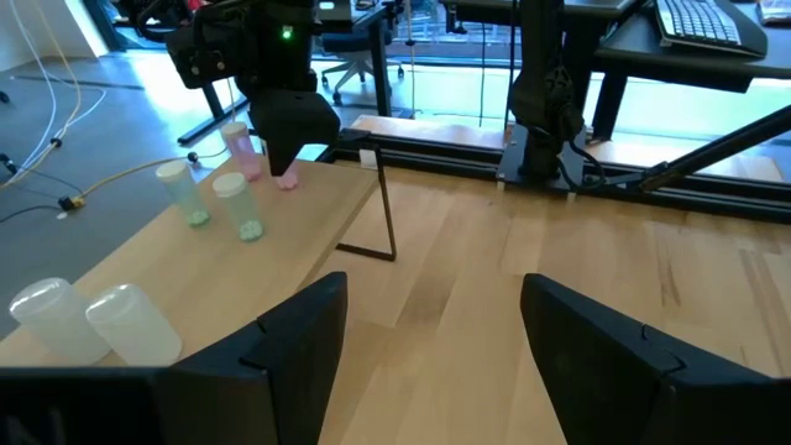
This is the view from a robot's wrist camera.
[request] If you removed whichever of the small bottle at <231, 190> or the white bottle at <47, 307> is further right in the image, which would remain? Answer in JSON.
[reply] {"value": "the white bottle"}
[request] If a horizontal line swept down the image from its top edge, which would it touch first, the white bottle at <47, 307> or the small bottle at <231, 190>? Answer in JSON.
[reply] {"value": "the small bottle"}
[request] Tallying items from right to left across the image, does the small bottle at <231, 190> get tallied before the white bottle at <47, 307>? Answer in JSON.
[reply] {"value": "yes"}
